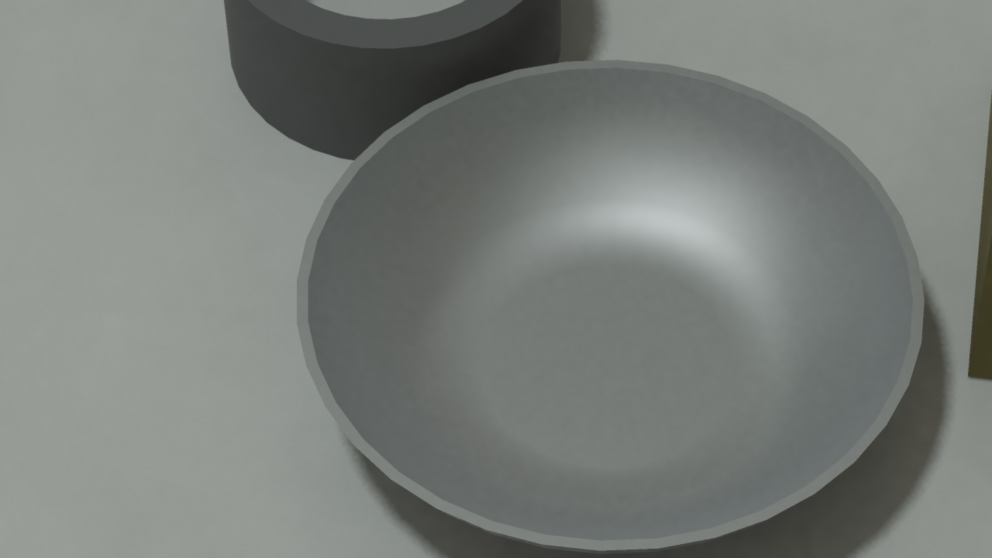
1. Let me know the depth of the bowl at (610, 305).
Options: 38 centimeters | 57 centimeters | 131 centimeters | 87 centimeters
87 centimeters
2. Let me know the depth of point (242, 7).
Options: 21 centimeters | 89 centimeters | 43 centimeters
89 centimeters
3. Let me know the depth of point (573, 466).
Options: 83 centimeters | 49 centimeters
83 centimeters
4. Let me know the depth of point (452, 236).
Options: 87 centimeters | 124 centimeters | 61 centimeters
87 centimeters
5. Let me know the depth of point (661, 204).
Options: 128 centimeters | 88 centimeters | 187 centimeters
88 centimeters
6. Let me know the depth of point (614, 153).
Options: 88 centimeters | 188 centimeters
88 centimeters
7. How far does the camera sit from point (384, 375)?
Options: 42 centimeters | 84 centimeters
84 centimeters
8. Tell me how far it is between point (573, 466) and the bowl at (610, 305).
Options: 8 centimeters | 18 centimeters | 12 centimeters | 6 centimeters
6 centimeters
